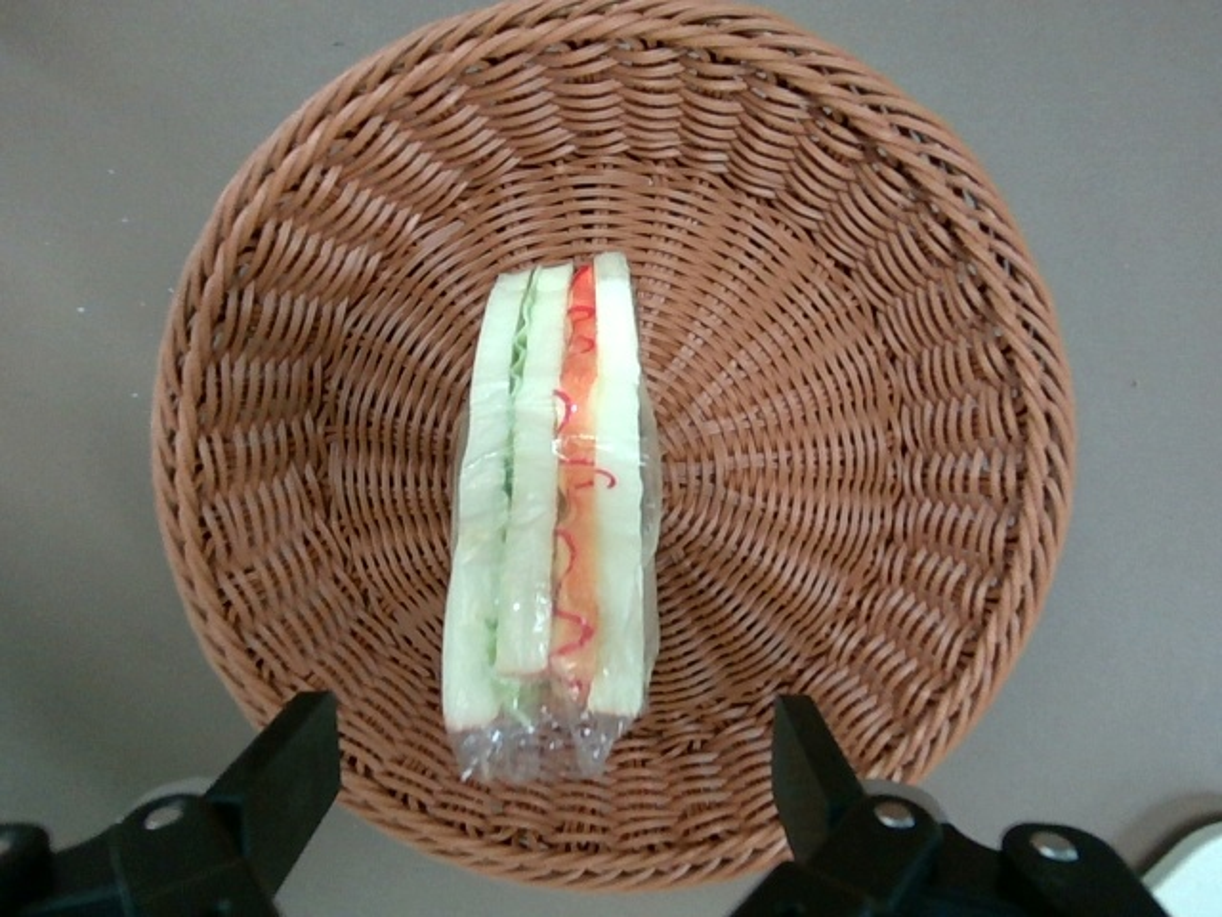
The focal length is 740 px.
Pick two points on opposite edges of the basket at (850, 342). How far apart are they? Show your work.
True size ≈ 29.0 cm
Opposite edges: (153, 444), (1072, 444)
Size in pixels = 1072 − 153 = 919 px
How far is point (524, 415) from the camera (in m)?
0.203
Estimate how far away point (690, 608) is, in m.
0.284
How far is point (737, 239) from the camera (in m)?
0.262
